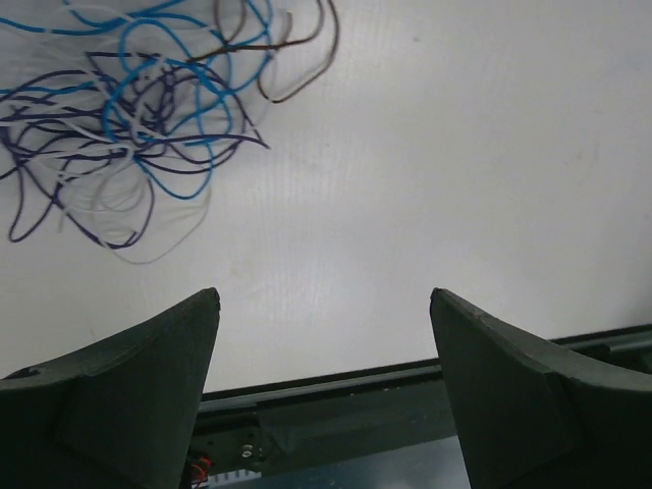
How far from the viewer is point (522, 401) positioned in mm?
80

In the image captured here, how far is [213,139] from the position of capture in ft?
0.79

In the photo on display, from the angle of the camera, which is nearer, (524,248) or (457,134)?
(457,134)

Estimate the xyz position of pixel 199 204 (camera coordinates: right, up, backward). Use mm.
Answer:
(-84, 30, -261)

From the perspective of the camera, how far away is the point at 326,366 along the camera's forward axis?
15.38 inches

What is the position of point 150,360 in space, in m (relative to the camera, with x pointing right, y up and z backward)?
(-0.041, -0.025, -0.092)

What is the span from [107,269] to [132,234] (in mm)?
33

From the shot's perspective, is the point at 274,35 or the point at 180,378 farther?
the point at 274,35

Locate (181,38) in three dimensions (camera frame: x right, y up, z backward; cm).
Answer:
(-7.7, 11.1, -20.7)

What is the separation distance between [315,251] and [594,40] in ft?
0.80

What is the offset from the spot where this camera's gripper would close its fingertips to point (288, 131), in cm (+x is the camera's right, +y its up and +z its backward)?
(-2.3, 9.2, -10.1)

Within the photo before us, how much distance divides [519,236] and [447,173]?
0.371ft

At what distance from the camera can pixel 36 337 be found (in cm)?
28.4

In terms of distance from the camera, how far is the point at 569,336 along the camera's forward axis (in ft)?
1.59

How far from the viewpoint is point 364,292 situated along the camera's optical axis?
0.35 metres

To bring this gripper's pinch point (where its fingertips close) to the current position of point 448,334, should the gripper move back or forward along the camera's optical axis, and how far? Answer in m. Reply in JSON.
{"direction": "back", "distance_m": 0.022}

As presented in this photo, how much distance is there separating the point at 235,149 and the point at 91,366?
0.19 meters

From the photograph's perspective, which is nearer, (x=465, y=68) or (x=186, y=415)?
(x=186, y=415)

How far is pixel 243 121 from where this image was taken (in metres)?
0.24

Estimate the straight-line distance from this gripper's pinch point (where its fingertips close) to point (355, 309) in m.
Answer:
0.21

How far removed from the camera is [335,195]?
0.935ft

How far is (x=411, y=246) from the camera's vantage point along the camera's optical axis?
331 millimetres

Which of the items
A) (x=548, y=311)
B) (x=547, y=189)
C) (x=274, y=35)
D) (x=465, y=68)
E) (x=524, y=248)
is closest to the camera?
(x=274, y=35)

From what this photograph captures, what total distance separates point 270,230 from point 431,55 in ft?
0.51

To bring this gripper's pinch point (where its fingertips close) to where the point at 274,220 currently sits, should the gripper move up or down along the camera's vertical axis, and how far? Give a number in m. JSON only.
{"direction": "up", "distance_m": 0.039}

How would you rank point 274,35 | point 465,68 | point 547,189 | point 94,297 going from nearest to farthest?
point 274,35
point 465,68
point 94,297
point 547,189

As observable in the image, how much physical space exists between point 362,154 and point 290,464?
1.224 feet
